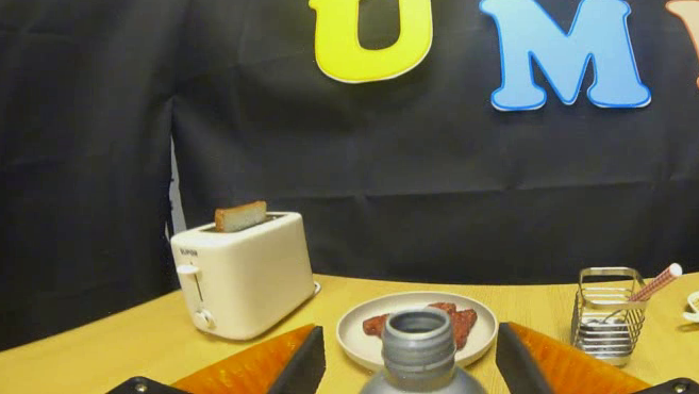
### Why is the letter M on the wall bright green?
The letter M is actually light blue with a darker blue edge, not green.

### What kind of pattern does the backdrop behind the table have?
The backdrop is plain black cloth with a few creases and no printed pattern.

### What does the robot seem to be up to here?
It seems to be reaching for or holding a grey bottle-like object between its gripper fingers, near a plate of food.

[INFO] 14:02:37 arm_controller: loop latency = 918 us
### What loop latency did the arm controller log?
The arm controller logged a loop latency of 918 us.

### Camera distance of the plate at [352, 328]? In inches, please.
15.1

